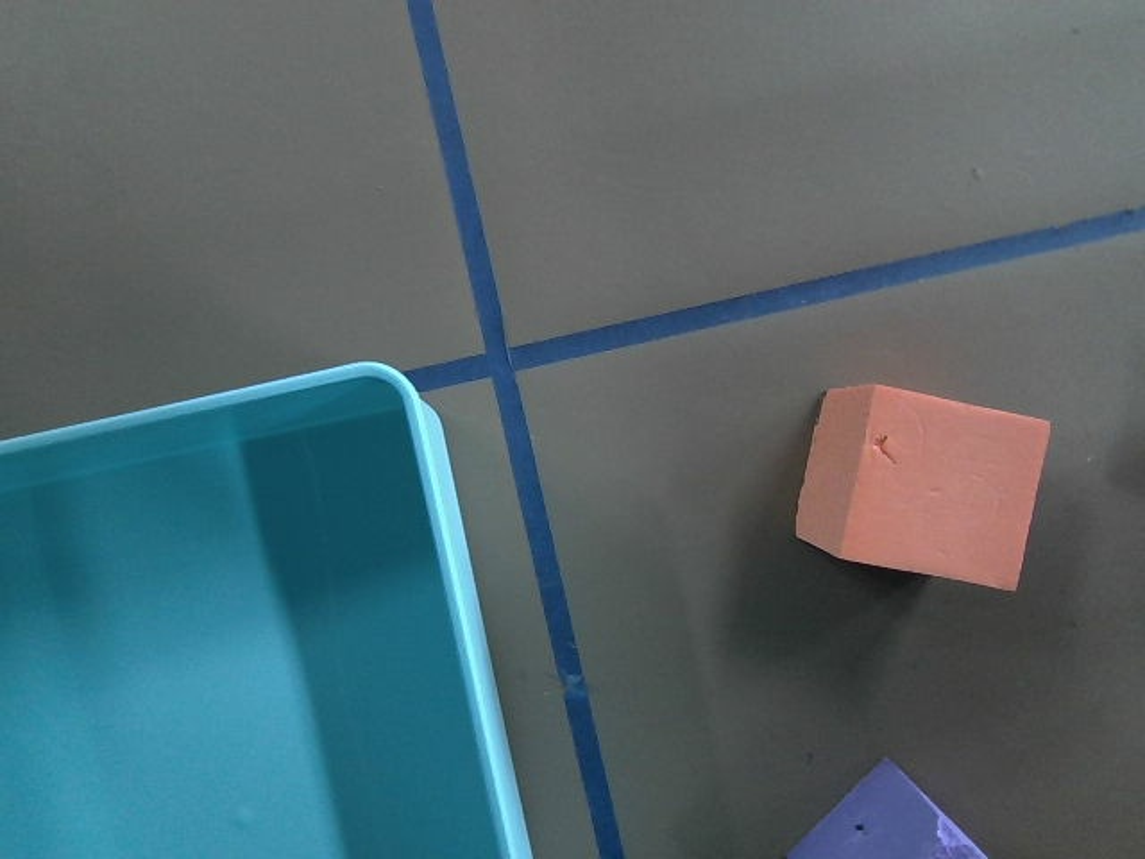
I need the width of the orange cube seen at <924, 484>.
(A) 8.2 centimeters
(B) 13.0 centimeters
(A)
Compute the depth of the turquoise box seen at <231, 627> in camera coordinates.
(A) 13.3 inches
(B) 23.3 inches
(A)
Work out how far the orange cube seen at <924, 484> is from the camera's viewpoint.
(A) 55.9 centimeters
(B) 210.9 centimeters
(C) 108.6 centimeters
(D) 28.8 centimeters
(D)
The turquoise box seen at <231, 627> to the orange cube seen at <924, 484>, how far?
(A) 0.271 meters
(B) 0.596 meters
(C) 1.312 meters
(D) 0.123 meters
(A)
